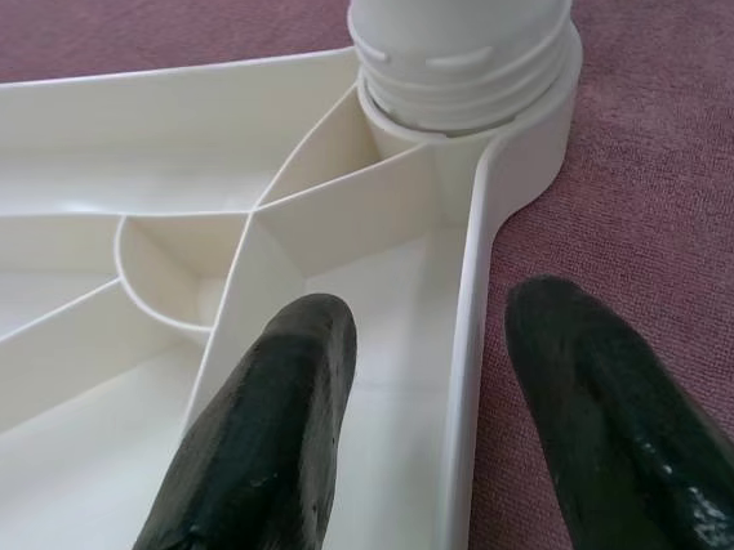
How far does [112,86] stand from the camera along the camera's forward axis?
0.181 metres

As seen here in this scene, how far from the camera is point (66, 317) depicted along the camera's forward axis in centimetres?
15.4

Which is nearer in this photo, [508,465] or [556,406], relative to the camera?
[556,406]

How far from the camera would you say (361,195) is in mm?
143

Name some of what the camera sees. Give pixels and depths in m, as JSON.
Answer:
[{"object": "tabletop", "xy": [520, 486], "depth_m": 0.110}]

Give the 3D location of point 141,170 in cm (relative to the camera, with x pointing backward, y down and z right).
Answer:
(-21.1, -4.1, -8.9)

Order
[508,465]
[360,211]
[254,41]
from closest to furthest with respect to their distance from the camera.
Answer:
[508,465] < [360,211] < [254,41]

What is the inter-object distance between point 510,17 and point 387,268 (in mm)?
77

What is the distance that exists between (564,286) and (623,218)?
2.12 inches

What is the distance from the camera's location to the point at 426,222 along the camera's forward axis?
15.1cm

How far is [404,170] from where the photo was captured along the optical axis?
0.133 m

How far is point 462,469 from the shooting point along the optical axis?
0.327 feet

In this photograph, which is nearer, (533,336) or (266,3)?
(533,336)

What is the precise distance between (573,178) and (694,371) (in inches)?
2.39

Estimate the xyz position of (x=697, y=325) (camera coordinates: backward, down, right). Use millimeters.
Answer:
(-116, 12, 76)

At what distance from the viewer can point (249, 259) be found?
0.140 meters

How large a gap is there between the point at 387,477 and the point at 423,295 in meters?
0.049

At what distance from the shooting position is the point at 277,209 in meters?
0.143
